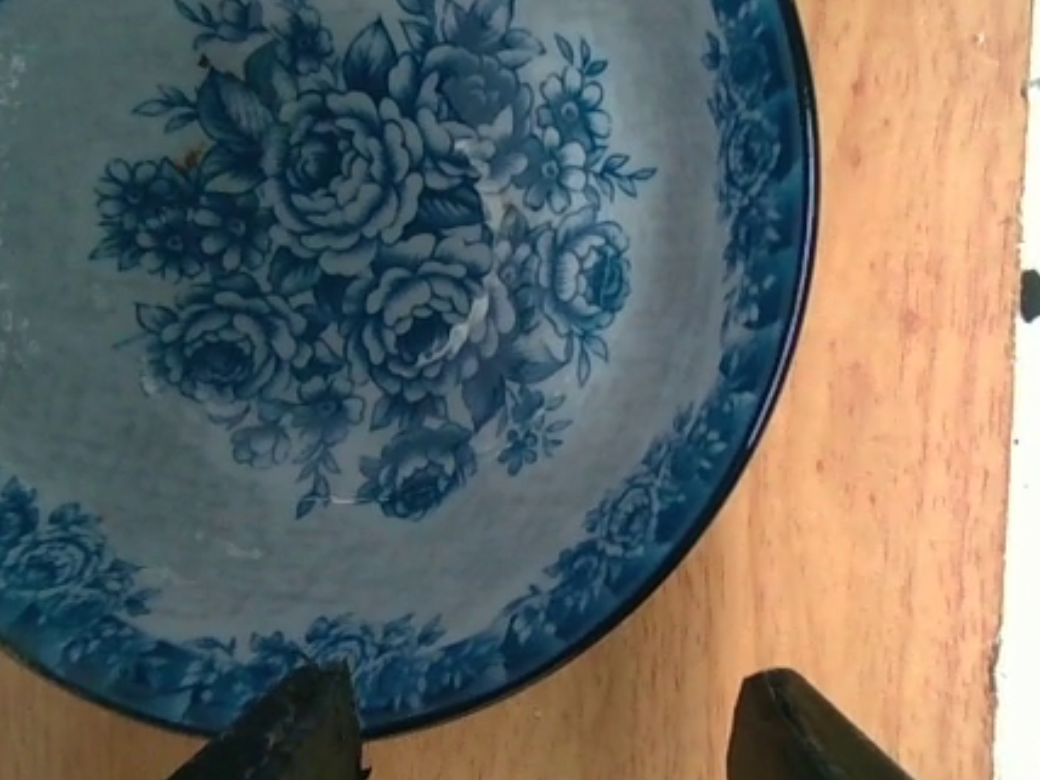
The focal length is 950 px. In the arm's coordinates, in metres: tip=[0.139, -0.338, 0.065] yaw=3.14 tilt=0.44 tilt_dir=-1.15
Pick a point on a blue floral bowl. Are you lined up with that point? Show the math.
Blue floral bowl: at (297, 210)
Where the gripper would land: (544, 717)
Gap right in the image ≈ -0.049 m
Gap up in the image ≈ 0.058 m
Image right, in the arm's axes = (cos(yaw), sin(yaw)) = (cos(3.14), sin(3.14)) = (-1.000, 0.002)
Image up, in the arm's axes = (-sin(yaw), cos(yaw)) = (-0.002, -1.000)
Move = gap right · image right + gap up · image up = -0.049 · (-1.000, 0.002) + 0.058 · (-0.002, -1.000) = (0.049, -0.058) m
New position = tip + move = (0.139, -0.338) + (0.049, -0.058) = (0.188, -0.396) m
Distance to move = √(0.049² + (-0.058)²) = 0.076 m
Lined up (within 0.02 m)? 0.076 ≥ 0.02, so no
